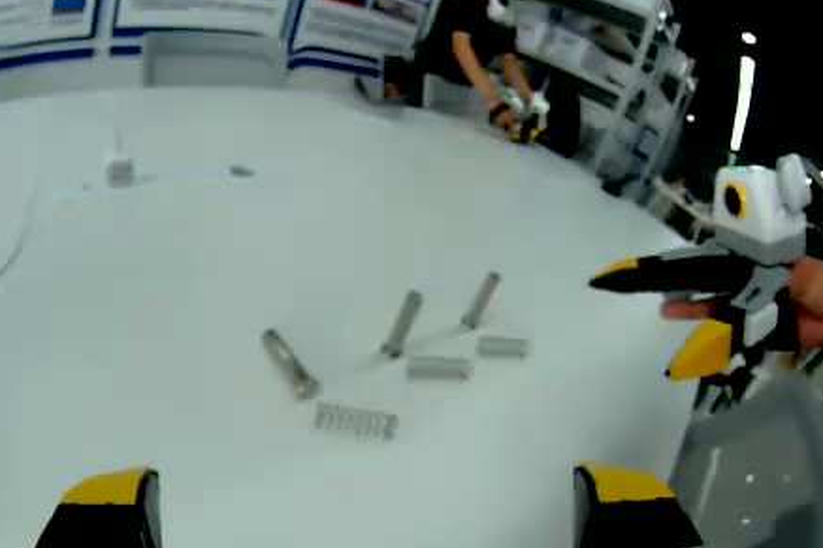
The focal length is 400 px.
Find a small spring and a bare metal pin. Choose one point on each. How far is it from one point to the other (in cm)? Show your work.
Small spring: at (356, 420), depth ≈ 24.5 cm
Bare metal pin: at (306, 386), depth ≈ 24.7 cm
Offset across the image ≈ 3.9 cm
Depth offset = 24.7 - 24.5 = 0.2 cm
Straight-line distance = √(offset across the image² + depth offset²) = √(3.9² + 0.2²) = 3.9 cm
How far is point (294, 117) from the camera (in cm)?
80.3
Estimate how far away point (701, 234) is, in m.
3.911
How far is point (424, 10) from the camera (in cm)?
224.1
